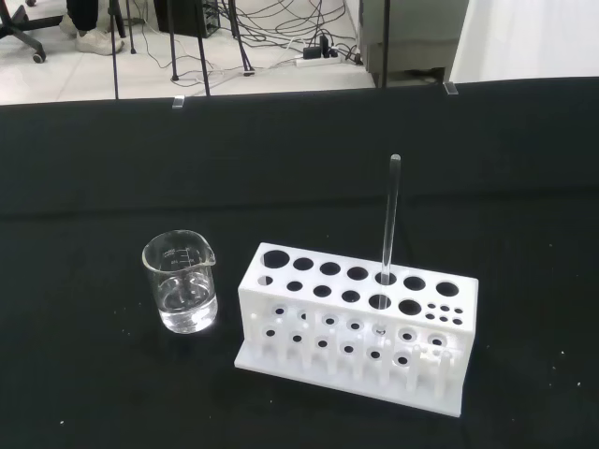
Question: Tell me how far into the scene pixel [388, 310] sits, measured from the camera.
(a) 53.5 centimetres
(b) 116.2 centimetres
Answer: (a) 53.5 centimetres

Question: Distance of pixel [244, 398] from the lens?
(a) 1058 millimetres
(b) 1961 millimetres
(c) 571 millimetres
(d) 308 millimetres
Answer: (c) 571 millimetres

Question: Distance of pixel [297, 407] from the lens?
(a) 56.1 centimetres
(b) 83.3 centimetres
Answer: (a) 56.1 centimetres

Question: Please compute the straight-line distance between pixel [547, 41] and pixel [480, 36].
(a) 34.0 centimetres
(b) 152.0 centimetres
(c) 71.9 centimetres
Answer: (a) 34.0 centimetres

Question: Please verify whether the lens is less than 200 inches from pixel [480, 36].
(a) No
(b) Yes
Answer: (b) Yes

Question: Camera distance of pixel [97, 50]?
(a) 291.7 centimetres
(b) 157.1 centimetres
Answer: (a) 291.7 centimetres

